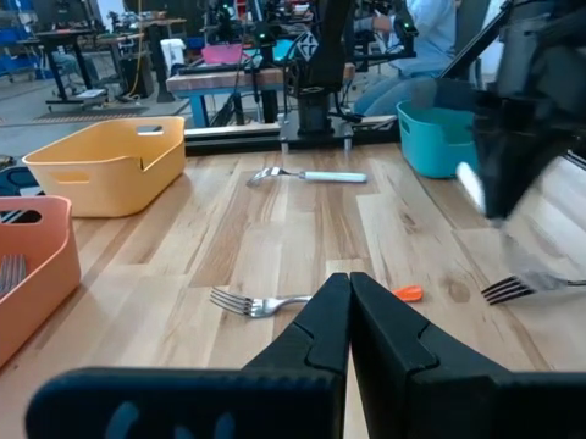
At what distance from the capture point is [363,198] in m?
0.50

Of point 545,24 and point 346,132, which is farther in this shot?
point 346,132

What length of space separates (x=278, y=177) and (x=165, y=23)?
5.26 metres

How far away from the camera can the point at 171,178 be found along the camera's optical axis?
1.923ft

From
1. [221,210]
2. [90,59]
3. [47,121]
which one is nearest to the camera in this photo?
[221,210]

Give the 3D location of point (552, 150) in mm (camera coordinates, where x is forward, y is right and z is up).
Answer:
(283, 195, 52)

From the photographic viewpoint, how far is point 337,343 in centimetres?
6.5

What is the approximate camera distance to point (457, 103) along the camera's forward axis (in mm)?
265

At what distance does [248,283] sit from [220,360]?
0.09 metres

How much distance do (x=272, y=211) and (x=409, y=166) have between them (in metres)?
0.23

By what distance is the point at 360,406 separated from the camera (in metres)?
0.24

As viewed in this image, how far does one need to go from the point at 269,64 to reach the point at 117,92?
434.0cm

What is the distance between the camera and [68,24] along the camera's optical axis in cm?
488.2

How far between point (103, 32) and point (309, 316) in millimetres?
5944

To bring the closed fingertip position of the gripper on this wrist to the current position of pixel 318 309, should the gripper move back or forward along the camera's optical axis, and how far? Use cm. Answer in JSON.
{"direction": "back", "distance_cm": 2.9}

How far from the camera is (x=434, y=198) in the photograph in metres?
0.48

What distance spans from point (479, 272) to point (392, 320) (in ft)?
0.99

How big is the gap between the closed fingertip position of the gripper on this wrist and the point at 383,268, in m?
0.26

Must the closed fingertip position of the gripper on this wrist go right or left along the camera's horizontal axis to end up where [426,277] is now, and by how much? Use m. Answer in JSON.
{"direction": "right", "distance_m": 0.102}

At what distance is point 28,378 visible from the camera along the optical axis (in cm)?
28.5

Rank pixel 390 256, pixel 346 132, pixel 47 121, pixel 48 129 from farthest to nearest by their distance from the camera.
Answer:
pixel 47 121
pixel 48 129
pixel 346 132
pixel 390 256

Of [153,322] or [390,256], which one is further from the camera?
[390,256]

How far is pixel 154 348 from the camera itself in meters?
0.30

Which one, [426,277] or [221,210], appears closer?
[426,277]

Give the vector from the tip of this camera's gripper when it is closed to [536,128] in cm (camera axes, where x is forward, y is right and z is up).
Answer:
(16.8, 16.1, 8.6)

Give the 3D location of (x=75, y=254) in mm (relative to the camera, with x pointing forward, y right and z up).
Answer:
(366, -196, -31)

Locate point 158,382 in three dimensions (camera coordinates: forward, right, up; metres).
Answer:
(0.035, -0.012, -0.014)
